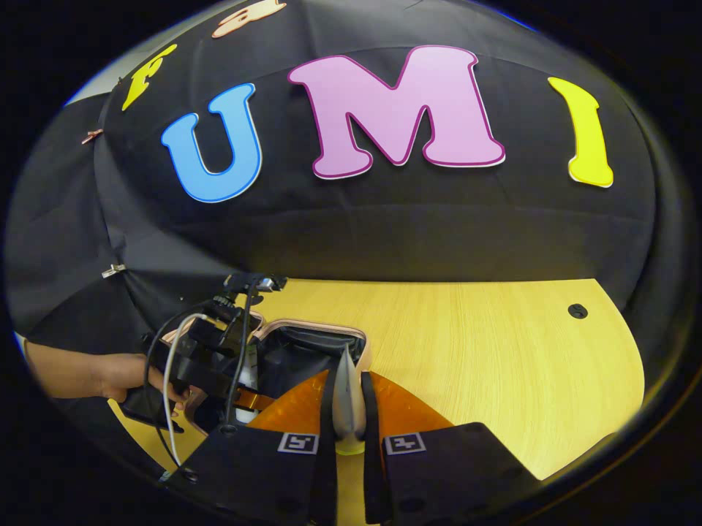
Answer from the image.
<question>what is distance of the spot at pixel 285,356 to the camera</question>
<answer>approx. 41.7cm</answer>
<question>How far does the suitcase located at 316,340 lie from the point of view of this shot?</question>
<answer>approx. 40.5cm</answer>
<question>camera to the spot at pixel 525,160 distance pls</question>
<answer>approx. 30.0cm</answer>
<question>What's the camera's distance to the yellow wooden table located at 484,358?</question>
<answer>approx. 32.9cm</answer>
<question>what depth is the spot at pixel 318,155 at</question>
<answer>approx. 40.1cm</answer>
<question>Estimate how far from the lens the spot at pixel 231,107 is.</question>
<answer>approx. 34.9cm</answer>
